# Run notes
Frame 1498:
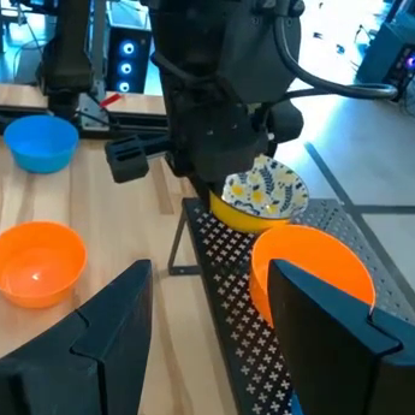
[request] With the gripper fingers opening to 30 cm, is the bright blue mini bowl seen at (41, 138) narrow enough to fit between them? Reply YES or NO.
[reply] YES
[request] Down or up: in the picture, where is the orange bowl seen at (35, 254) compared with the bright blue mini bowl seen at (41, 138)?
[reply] down
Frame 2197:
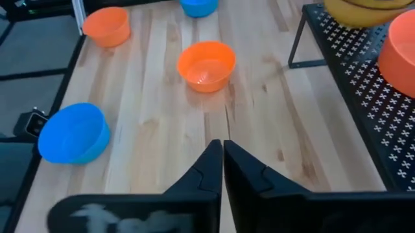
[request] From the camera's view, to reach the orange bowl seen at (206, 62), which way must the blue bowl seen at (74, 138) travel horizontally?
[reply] right
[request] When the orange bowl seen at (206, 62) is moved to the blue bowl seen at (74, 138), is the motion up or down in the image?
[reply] down
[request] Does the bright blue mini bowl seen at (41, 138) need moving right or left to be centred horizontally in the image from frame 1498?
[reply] right
